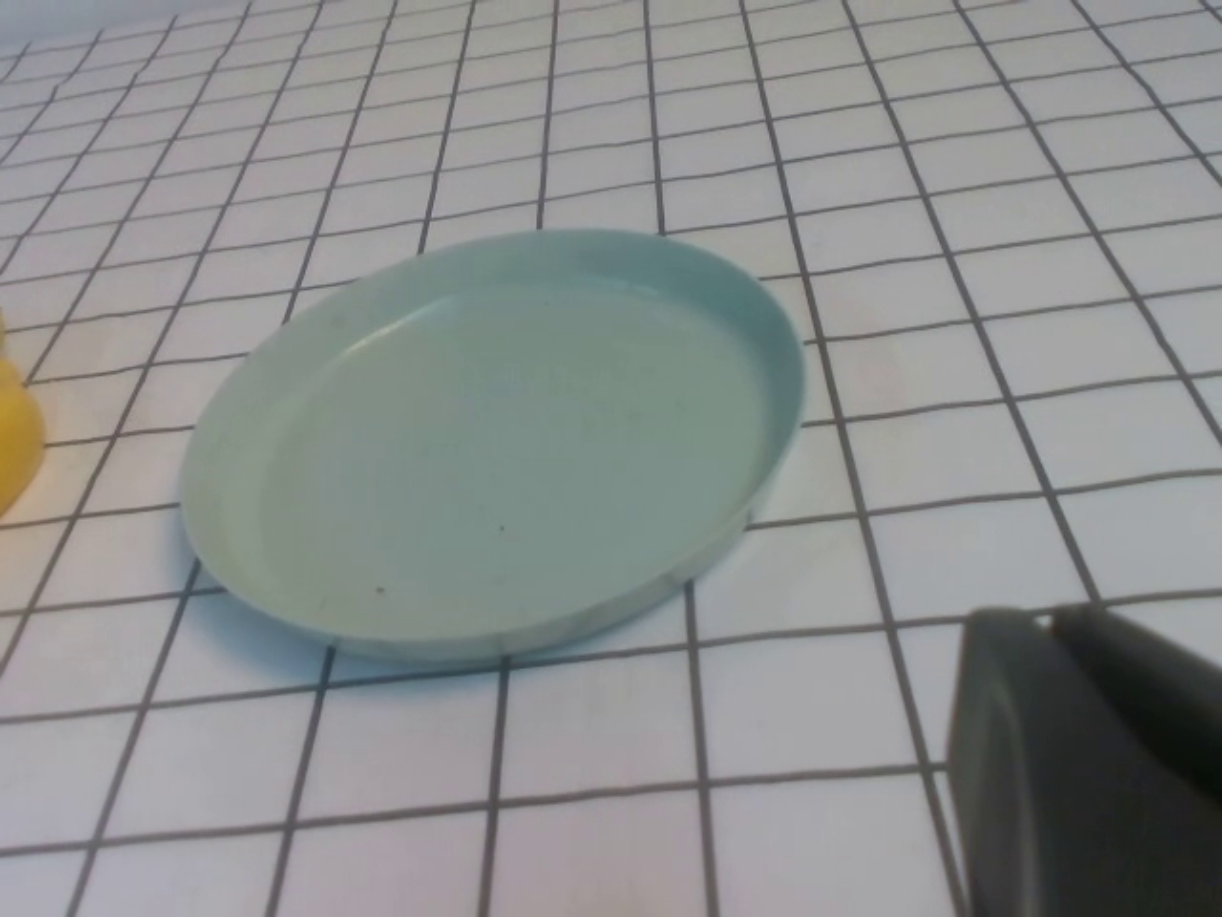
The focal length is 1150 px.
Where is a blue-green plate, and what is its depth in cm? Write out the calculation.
Location: (482, 457)
Edge pixels: (187, 530), (803, 366)
Apparent size = √((803 − 187)² + (530 − 366)²) = 637 px
Actual size ≈ 19.6 cm
Depth = focal length × actual size ÷ apparent size = 1150 × 19.6 ÷ 637 = 35.4 cm
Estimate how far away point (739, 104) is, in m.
0.564
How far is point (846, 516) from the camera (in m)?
0.340
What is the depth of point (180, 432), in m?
0.428
